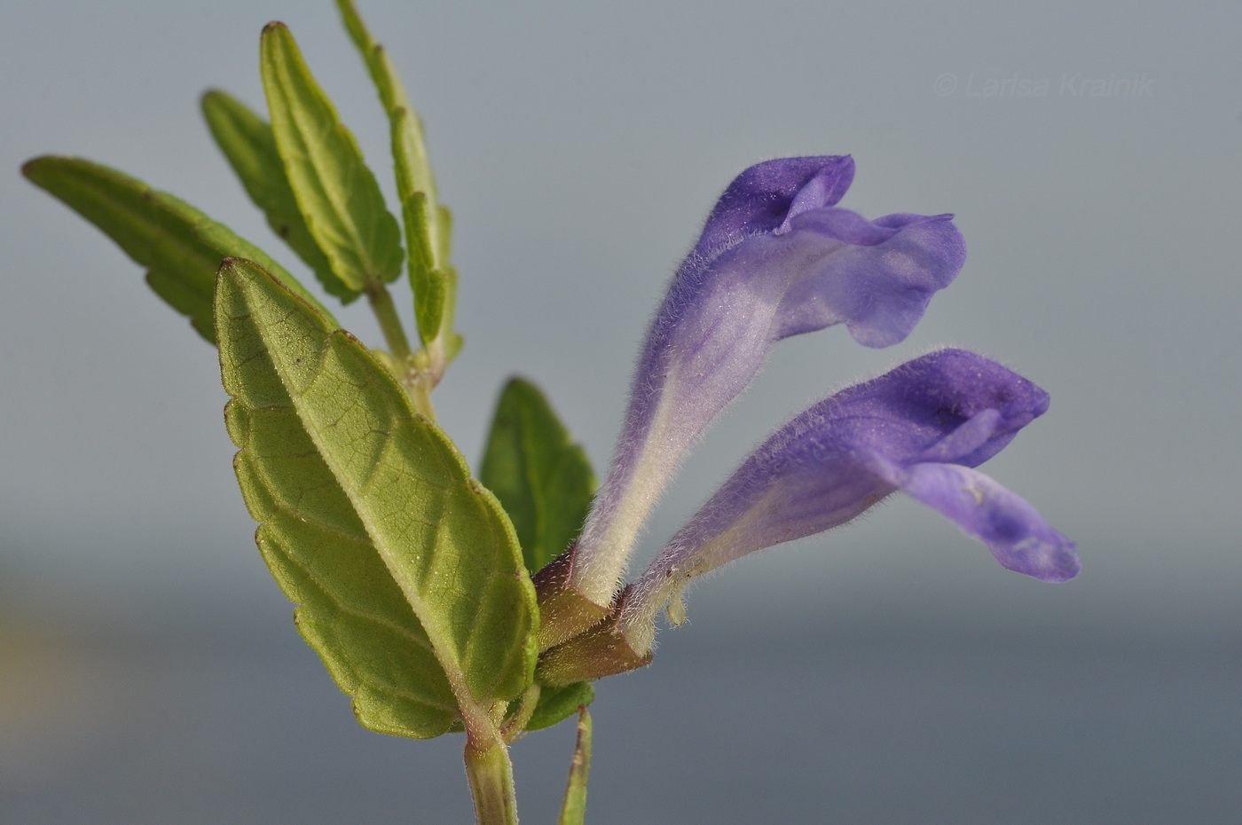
In real life, the hairy flower tube at (842, 483) is about 2.1 centimeters long.
The actual length of the blue-violet flower at (738, 325) is close to 2.2 centimeters.
The straight-line distance between the young leaf at (373, 520) and the blue-violet flower at (738, 325) is 1.6 centimeters.
Based on the photo, the length of the young leaf at (373, 520) is estimated at 1.9 centimeters.
